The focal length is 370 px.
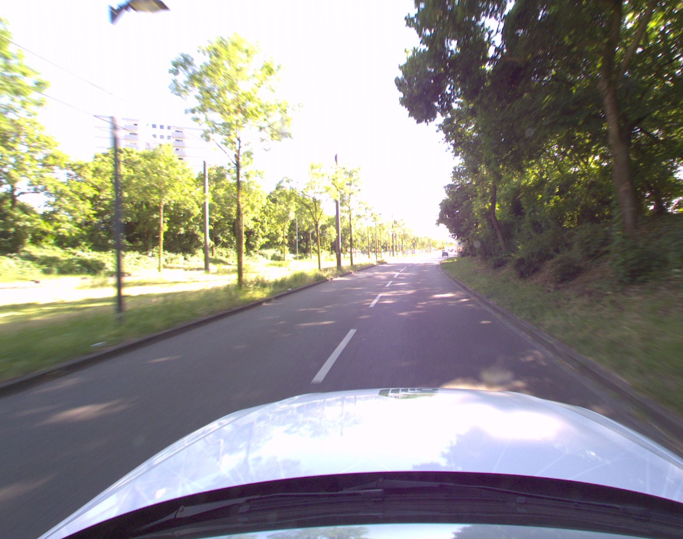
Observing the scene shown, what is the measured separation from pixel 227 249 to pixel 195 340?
50.5 meters

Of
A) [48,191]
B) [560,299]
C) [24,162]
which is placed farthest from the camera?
[48,191]

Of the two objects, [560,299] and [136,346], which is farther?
[560,299]

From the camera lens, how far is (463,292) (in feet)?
43.0

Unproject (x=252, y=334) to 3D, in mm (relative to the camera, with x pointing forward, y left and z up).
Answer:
(7251, 1552, -1182)

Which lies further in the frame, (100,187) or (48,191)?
(100,187)

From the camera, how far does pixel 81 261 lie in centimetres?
3147

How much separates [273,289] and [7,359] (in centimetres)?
797

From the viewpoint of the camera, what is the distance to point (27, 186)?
2723 centimetres

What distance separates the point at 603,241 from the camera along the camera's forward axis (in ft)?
28.8

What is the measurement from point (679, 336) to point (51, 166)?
3459cm

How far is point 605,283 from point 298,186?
16.5 meters

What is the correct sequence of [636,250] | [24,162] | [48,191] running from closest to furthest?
[636,250], [24,162], [48,191]

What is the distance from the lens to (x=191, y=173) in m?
24.0

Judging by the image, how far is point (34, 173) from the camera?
25.1 meters

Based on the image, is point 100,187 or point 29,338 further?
point 100,187

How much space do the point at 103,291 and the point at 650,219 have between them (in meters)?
19.7

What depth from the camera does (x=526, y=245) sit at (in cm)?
1397

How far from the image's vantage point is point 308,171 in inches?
838

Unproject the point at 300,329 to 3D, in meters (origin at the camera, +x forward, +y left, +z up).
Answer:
(7.69, 0.73, -1.17)

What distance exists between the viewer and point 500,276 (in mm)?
14547

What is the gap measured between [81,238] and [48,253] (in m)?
5.24

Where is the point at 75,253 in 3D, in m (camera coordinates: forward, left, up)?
(32.48, 20.06, 1.38)
